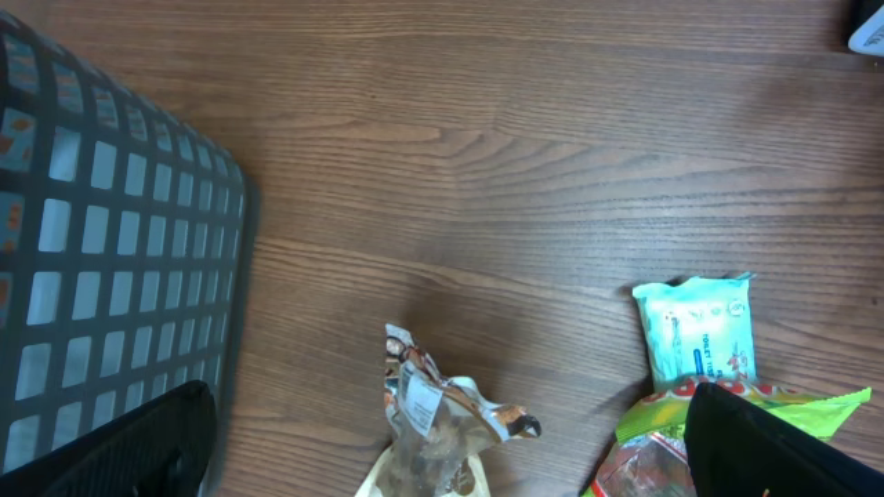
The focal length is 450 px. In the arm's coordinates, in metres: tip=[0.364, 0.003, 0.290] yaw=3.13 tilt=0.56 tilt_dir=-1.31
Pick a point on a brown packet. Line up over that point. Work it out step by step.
Brown packet: at (437, 460)
Where the gripper would land: (498, 319)
Offset right in the picture ≈ -0.039 m
Offset up in the picture ≈ -0.094 m
Picture right, in the arm's axes = (cos(yaw), sin(yaw)) = (cos(3.13), sin(3.13)) = (-1.000, 0.012)
Picture up, in the arm's axes = (-sin(yaw), cos(yaw)) = (-0.012, -1.000)
Move = offset right · picture right + offset up · picture up = -0.039 · (-1.000, 0.012) + (-0.094) · (-0.012, -1.000) = (0.040, 0.094) m
Goal = tip + move = (0.364, 0.003) + (0.040, 0.094) = (0.404, 0.097) m
Distance to move = √(0.040² + 0.094²) = 0.102 m
Already lined up (within 0.02 m)? 0.102 ≥ 0.02, so no
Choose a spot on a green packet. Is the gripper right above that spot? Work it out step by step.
Green packet: at (815, 413)
Where the gripper would land: (498, 319)
Offset right in the picture ≈ 0.193 m
Offset up in the picture ≈ -0.046 m
Picture right, in the arm's axes = (cos(yaw), sin(yaw)) = (cos(3.13), sin(3.13)) = (-1.000, 0.012)
Picture up, in the arm's axes = (-sin(yaw), cos(yaw)) = (-0.012, -1.000)
Move = offset right · picture right + offset up · picture up = 0.193 · (-1.000, 0.012) + (-0.046) · (-0.012, -1.000) = (-0.192, 0.048) m
Goal = tip + move = (0.364, 0.003) + (-0.192, 0.048) = (0.172, 0.051) m
Distance to move = √((-0.192)² + 0.048²) = 0.198 m
Lined up (within 0.02 m)? 0.198 ≥ 0.02, so no
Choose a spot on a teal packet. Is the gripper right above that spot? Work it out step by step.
Teal packet: at (695, 312)
Where the gripper would land: (498, 319)
Offset right in the picture ≈ 0.144 m
Offset up in the picture ≈ 0.011 m
Picture right, in the arm's axes = (cos(yaw), sin(yaw)) = (cos(3.13), sin(3.13)) = (-1.000, 0.012)
Picture up, in the arm's axes = (-sin(yaw), cos(yaw)) = (-0.012, -1.000)
Move = offset right · picture right + offset up · picture up = 0.144 · (-1.000, 0.012) + 0.011 · (-0.012, -1.000) = (-0.144, -0.009) m
Goal = tip + move = (0.364, 0.003) + (-0.144, -0.009) = (0.220, -0.006) m
Distance to move = √((-0.144)² + (-0.009)²) = 0.144 m
Lined up (within 0.02 m)? 0.144 ≥ 0.02, so no
